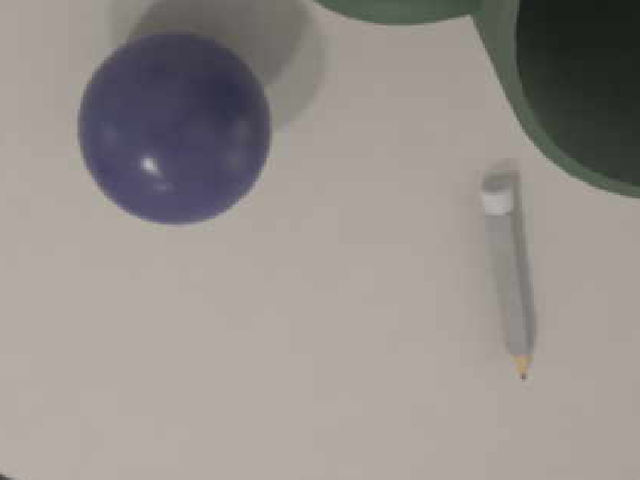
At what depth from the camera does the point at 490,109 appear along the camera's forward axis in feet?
0.96

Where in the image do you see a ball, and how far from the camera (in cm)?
[174,128], 22.9 cm

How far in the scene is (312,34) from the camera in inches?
10.70

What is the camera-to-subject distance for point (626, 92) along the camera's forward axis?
0.22 metres

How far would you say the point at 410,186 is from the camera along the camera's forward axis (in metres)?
0.31

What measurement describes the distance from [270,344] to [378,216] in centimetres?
7.6

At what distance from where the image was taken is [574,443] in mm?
412

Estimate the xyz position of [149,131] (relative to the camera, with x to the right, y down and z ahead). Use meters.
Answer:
(-0.045, -0.029, 0.229)

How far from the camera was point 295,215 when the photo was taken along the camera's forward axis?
0.32 metres

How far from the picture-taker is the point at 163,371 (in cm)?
36.5

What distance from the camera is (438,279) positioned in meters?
0.34

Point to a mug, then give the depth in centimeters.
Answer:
[590,14], 25.2 centimeters

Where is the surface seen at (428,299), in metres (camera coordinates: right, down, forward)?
(0.042, 0.023, 0.347)
